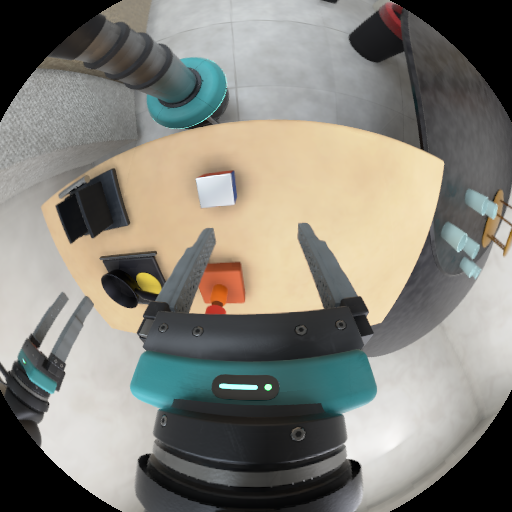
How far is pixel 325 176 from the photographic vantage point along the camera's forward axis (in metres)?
0.269

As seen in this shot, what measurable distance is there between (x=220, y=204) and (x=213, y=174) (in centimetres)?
4.8

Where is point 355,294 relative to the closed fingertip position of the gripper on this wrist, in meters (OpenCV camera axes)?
(0.052, 0.043, -0.088)

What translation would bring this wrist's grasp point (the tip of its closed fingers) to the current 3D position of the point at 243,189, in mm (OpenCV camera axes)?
(-21, -92, 118)

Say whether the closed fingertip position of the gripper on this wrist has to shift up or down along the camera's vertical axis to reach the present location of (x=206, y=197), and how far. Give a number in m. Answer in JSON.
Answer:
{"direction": "up", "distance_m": 0.066}

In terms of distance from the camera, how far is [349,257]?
368 mm

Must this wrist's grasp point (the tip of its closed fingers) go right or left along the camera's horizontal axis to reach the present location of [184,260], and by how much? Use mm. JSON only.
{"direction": "left", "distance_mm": 50}

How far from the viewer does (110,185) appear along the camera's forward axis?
245 millimetres

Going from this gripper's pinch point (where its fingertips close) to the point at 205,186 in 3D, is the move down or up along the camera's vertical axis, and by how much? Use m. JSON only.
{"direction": "up", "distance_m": 0.080}

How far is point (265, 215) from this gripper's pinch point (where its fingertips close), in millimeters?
155

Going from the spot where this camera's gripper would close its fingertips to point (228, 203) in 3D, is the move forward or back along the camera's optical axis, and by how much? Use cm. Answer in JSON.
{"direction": "forward", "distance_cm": 8.7}

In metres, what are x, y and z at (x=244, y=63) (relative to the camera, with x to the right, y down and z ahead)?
(-0.067, -1.126, 0.564)

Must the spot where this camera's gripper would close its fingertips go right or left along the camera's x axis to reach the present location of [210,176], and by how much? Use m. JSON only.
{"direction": "left", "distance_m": 0.066}

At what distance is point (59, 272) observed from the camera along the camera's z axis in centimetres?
59.9

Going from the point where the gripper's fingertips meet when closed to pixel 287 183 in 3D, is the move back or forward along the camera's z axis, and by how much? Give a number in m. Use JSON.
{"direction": "forward", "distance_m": 0.112}

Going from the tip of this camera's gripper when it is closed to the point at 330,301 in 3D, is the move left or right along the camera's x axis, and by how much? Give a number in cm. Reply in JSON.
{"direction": "right", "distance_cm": 3.9}

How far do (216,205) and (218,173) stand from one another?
5.0 centimetres

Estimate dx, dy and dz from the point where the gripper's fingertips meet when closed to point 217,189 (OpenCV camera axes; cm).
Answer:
(-5.7, -7.6, 7.4)

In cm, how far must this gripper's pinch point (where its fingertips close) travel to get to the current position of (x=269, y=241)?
17.9

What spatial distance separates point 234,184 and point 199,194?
0.190 feet
